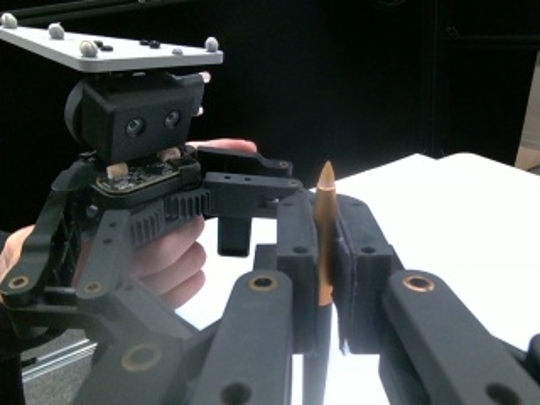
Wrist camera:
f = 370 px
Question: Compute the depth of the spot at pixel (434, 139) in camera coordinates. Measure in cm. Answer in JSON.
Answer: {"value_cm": 143.7}

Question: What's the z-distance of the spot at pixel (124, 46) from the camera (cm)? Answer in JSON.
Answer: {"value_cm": 16.6}

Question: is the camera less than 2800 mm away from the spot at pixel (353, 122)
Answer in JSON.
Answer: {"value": true}

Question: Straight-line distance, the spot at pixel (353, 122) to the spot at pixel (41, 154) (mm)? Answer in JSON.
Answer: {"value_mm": 996}

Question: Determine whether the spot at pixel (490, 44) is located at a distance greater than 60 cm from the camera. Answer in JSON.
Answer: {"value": true}

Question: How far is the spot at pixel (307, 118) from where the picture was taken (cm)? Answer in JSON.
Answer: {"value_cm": 126.4}

